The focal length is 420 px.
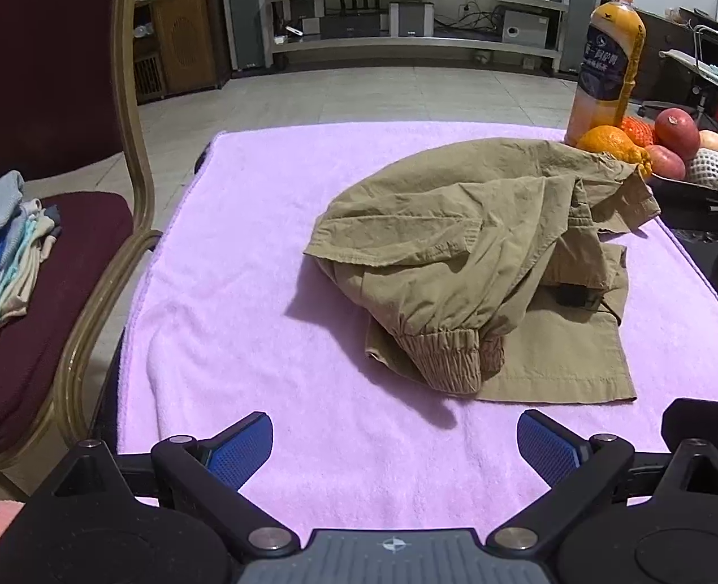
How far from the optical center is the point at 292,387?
0.328 m

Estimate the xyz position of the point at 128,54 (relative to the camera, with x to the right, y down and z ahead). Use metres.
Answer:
(-0.304, -0.309, 0.423)

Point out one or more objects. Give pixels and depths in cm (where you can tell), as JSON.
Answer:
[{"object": "lilac towel", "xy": [258, 266], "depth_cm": 42.8}, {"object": "maroon chair", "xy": [48, 80]}, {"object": "khaki jacket", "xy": [484, 255], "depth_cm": 29.1}, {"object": "juice bottle", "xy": [608, 63], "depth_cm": 45.1}]

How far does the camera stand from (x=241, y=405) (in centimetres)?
31.7

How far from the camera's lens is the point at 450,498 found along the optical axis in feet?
0.834

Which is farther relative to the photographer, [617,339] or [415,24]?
[415,24]

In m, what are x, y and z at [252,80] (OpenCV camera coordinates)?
(-0.600, -1.165, 2.068)

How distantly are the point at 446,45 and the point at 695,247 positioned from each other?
6.472 feet

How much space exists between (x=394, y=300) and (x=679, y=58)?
2.111m

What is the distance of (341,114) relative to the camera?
1.616 meters

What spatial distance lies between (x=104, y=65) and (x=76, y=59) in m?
0.051

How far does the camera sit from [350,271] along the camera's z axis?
339mm

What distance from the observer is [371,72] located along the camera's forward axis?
2031mm

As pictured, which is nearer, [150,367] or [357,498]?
[357,498]

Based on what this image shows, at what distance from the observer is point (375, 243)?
341mm

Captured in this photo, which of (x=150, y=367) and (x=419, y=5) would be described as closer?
(x=150, y=367)

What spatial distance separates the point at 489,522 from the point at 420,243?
210 millimetres

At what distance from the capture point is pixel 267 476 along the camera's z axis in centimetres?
27.6
